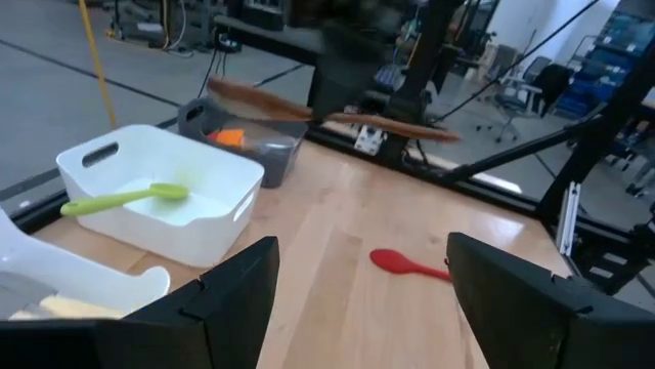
Measured against the lime-green spoon seen at (85, 206), the red utensil seen at (390, 260) falls to the right in the image.
Pushing the lime-green spoon seen at (85, 206) to the red utensil seen at (390, 260) moves it, in depth from the camera, farther
